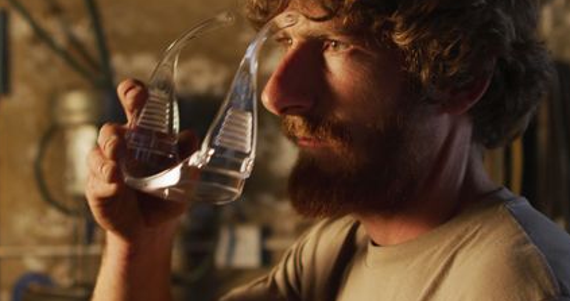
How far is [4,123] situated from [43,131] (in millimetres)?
124

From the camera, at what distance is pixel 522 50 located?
1.09 metres

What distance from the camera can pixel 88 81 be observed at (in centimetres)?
254

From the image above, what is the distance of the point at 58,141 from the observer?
2.54 m

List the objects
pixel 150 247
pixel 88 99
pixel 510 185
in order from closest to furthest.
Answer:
pixel 150 247, pixel 510 185, pixel 88 99

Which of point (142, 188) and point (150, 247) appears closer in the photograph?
point (142, 188)

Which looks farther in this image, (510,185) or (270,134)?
(270,134)

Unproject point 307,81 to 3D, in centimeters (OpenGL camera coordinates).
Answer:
(3, 8, -99)

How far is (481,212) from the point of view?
928 mm

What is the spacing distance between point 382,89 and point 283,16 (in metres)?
0.16

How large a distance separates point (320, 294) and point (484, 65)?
0.39m

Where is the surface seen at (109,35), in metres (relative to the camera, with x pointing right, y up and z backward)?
(-0.55, 0.36, -2.54)

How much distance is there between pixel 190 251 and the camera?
8.22ft

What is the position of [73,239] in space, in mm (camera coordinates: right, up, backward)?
(-663, -279, -2538)

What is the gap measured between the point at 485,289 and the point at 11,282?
2070mm

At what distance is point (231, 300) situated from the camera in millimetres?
1257

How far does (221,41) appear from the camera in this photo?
2.52 metres

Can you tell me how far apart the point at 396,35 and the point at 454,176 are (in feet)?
0.63

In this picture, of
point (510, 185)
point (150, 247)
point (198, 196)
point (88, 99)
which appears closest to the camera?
point (198, 196)

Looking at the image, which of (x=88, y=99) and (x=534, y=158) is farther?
(x=88, y=99)

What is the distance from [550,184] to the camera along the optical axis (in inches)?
90.0

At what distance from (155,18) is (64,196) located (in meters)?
0.63

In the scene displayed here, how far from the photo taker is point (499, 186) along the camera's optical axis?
1.00m
